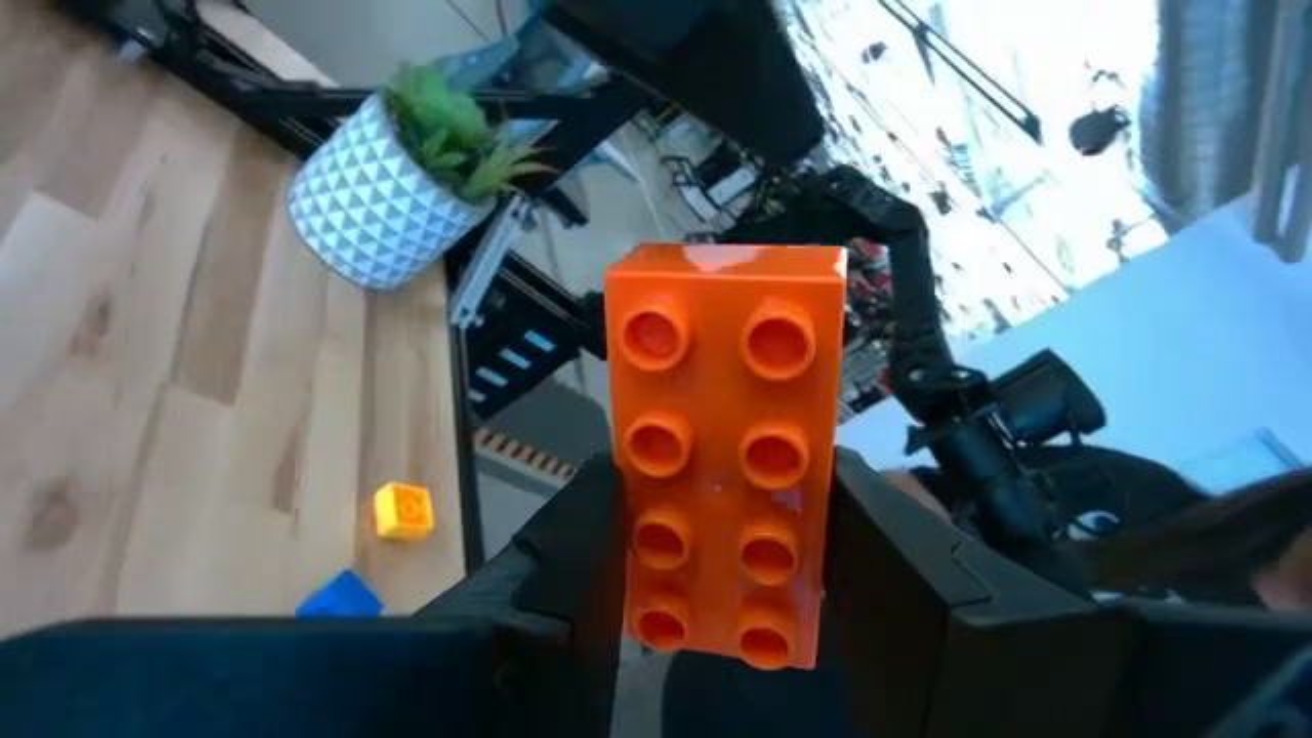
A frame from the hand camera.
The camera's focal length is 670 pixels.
I'd like to know the width of the orange-yellow block at pixel column 402, row 503.
=> around 36 mm
Work out whether the orange block at pixel column 722, row 310 or the orange-yellow block at pixel column 402, row 503 is the more distant one.
=> the orange-yellow block
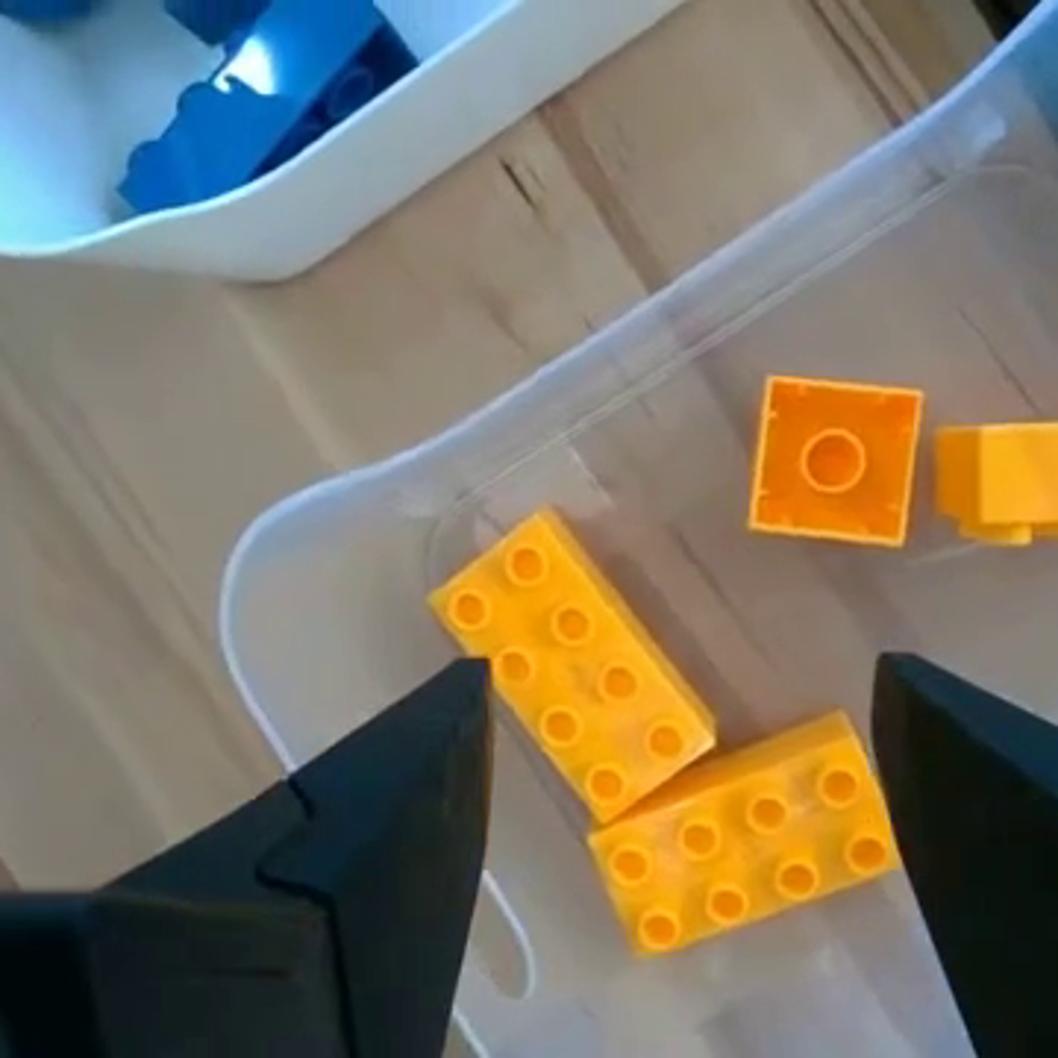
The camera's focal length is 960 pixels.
I'd like to know the width of the yellow block at pixel column 536, row 615.
=> around 33 mm
